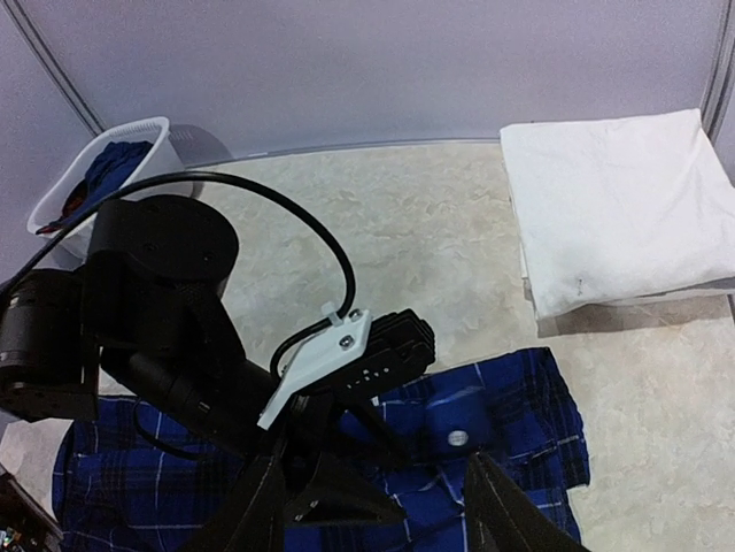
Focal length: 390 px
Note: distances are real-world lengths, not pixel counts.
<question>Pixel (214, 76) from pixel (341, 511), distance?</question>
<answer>roughly 66.7 cm</answer>
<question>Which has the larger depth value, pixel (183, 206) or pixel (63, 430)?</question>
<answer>pixel (63, 430)</answer>
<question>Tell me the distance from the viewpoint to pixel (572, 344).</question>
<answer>roughly 35.9 cm</answer>
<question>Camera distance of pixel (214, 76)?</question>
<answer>roughly 58.6 cm</answer>
